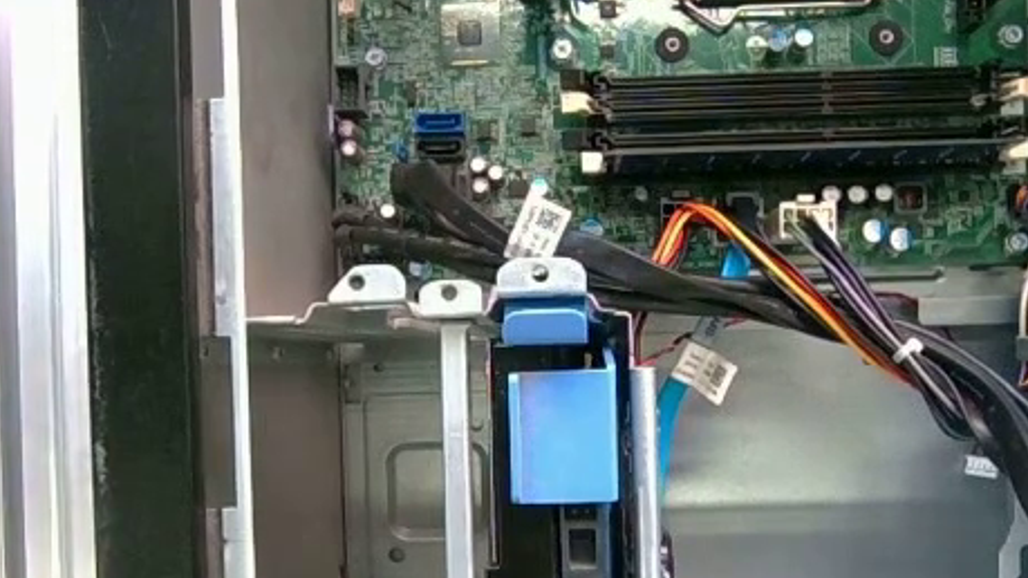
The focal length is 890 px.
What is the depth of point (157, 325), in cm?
15.8
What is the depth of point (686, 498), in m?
0.330
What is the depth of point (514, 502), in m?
0.177
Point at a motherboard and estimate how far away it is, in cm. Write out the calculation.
Pixel: (614, 19)
Edges: (334, 48), (1026, 48)
Apparent span = 1026 - 334 = 692 px
Real span ≈ 24.3 cm
Distance = focal length · real span / apparent span = 890 · 24.3 / 692 = 31.3 cm
